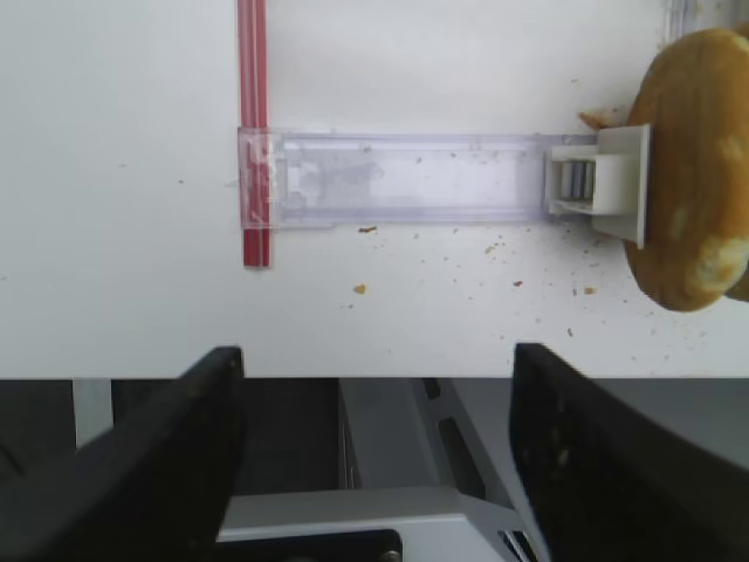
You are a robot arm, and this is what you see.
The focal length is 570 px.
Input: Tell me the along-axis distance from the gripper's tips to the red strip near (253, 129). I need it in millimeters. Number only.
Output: 123
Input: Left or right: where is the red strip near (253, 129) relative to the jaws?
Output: left
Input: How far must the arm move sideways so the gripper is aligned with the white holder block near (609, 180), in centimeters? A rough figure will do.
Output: right: 8
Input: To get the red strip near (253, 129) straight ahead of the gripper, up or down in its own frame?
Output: up
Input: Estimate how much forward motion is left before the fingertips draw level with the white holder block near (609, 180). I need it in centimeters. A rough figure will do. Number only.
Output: 8
